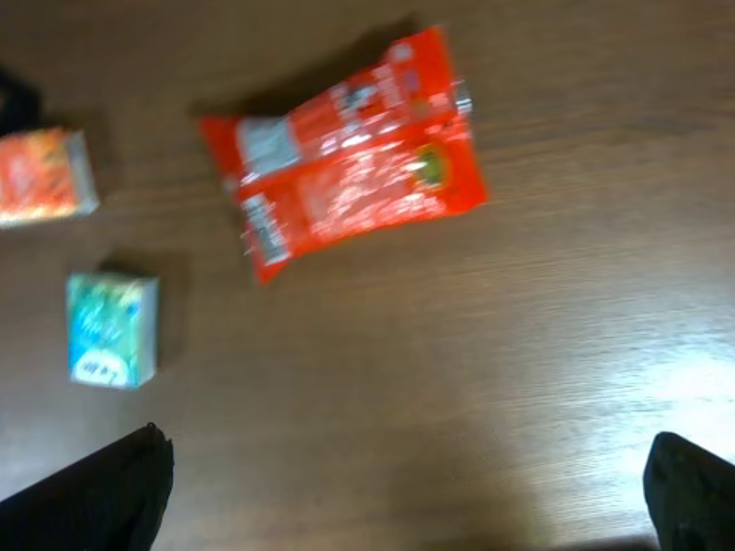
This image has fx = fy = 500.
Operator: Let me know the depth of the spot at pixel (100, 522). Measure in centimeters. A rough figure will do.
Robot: It's roughly 8 cm from the lens.
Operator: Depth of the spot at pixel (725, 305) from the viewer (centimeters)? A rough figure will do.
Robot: Around 33 cm.
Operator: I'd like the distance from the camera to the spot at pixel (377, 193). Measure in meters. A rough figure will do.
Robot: The depth is 0.31 m.
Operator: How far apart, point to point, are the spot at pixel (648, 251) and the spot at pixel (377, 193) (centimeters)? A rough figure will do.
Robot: Just about 19 cm.
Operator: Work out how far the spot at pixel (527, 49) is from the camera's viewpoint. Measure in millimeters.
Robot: I'd estimate 317 mm.
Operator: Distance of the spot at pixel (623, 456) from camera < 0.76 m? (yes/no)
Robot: yes
